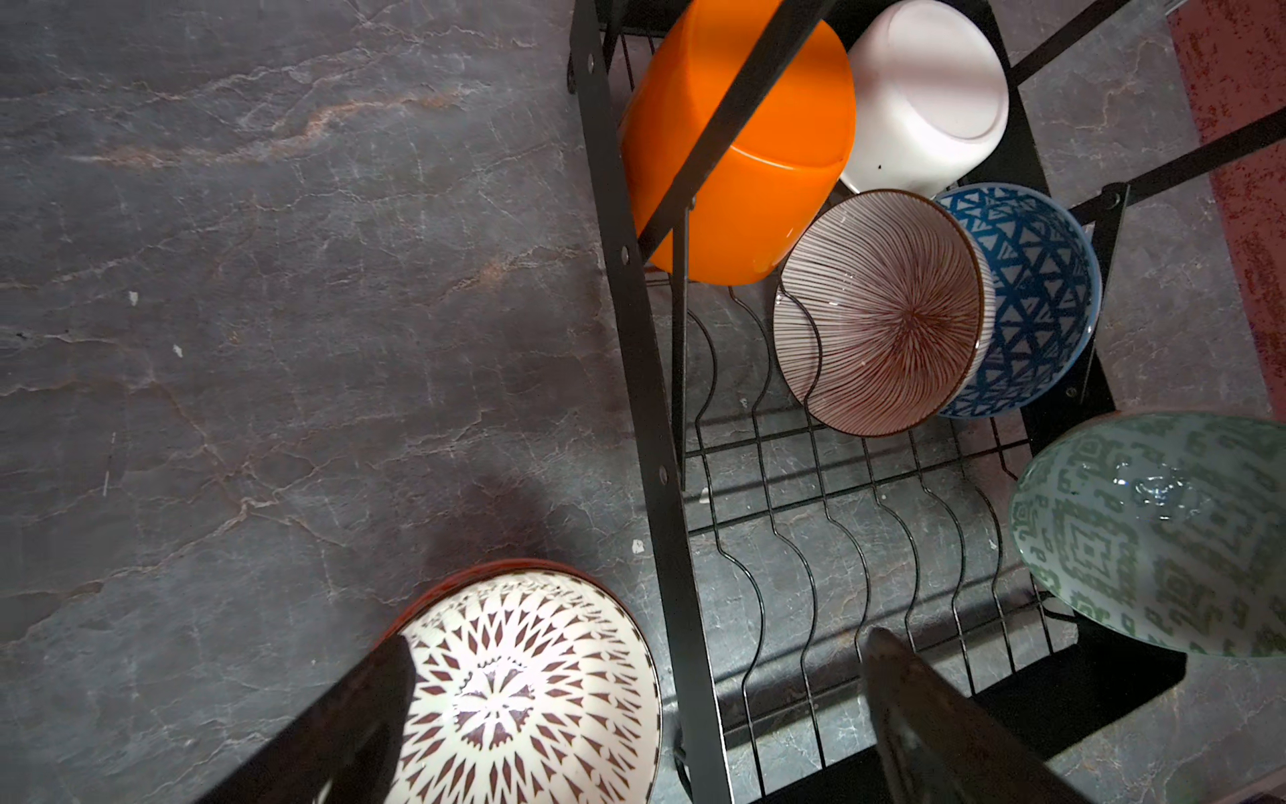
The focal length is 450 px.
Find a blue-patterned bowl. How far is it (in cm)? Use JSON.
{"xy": [1029, 236], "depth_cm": 22.6}
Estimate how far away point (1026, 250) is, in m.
0.229
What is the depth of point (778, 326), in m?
0.275
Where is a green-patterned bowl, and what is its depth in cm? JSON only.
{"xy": [1149, 504], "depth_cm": 24.0}
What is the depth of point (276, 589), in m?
0.199
